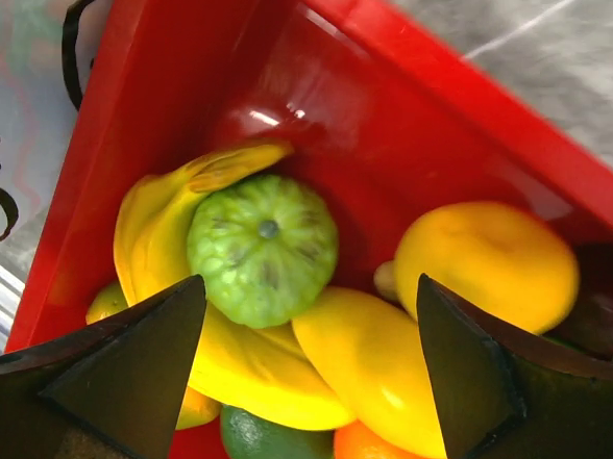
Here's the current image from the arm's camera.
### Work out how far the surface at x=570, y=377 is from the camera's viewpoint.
5.7 cm

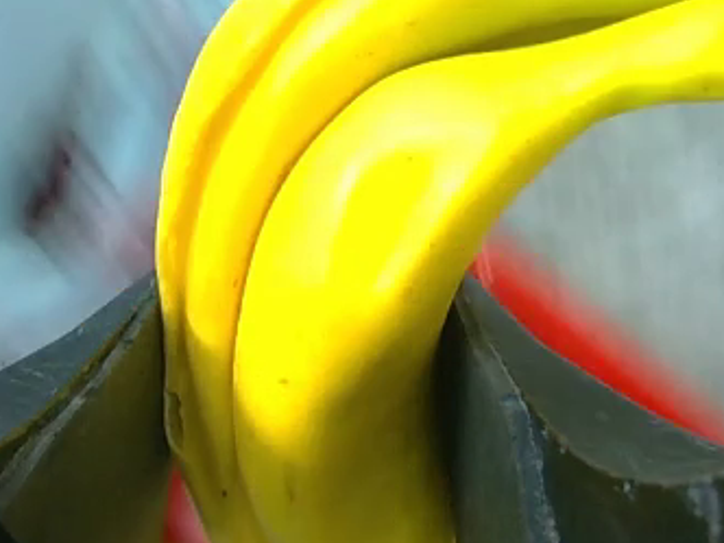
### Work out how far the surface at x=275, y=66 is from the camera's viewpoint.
10.8 cm

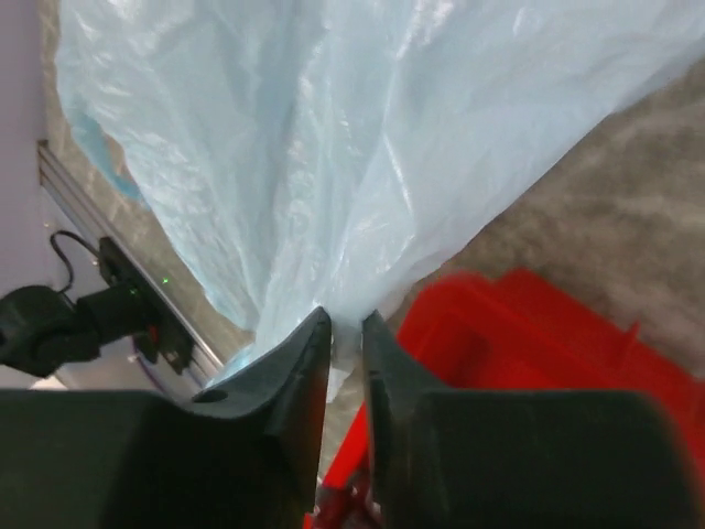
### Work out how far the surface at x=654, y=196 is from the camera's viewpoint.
18.0 cm

